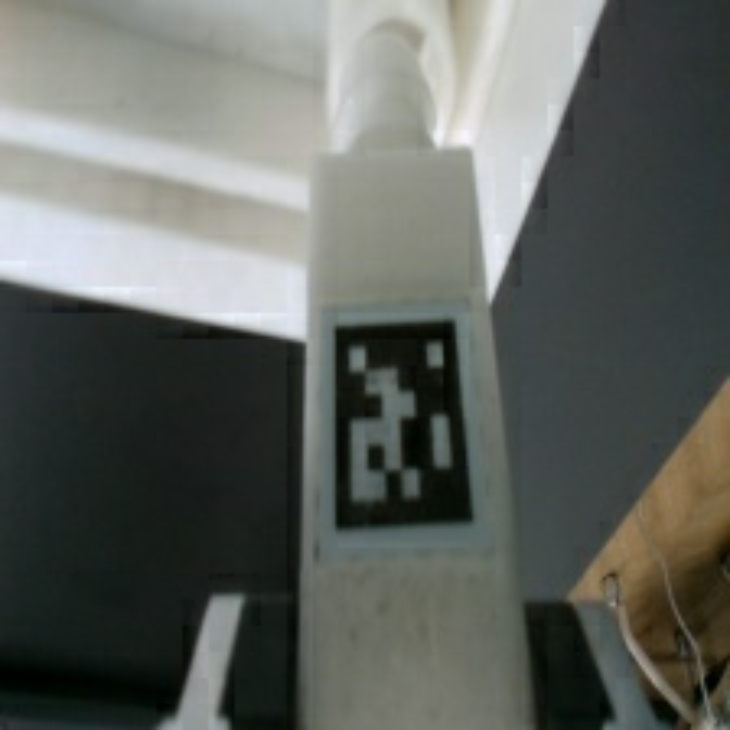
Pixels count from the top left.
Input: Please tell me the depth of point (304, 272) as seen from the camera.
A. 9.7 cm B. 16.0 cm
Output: B
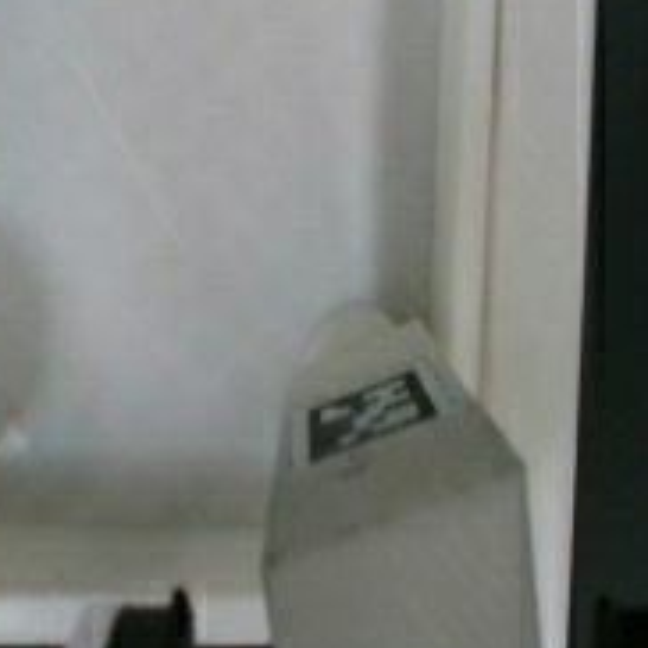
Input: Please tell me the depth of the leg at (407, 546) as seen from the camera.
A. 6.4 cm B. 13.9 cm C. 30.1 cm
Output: A
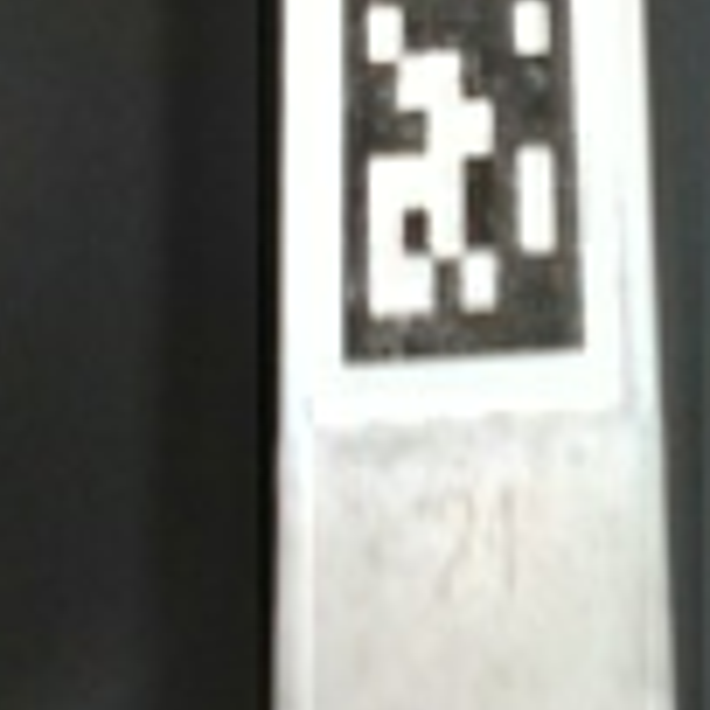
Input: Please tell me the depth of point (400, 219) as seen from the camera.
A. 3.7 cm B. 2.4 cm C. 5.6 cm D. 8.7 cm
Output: D
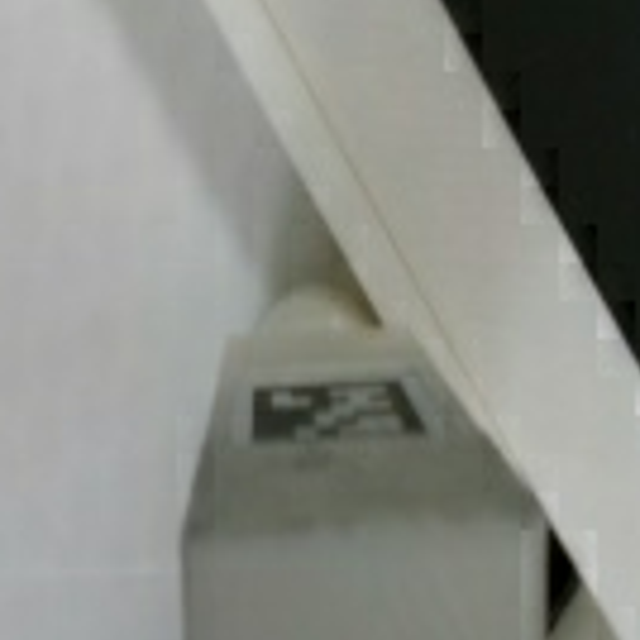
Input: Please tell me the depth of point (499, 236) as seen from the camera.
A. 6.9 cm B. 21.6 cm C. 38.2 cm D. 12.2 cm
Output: D
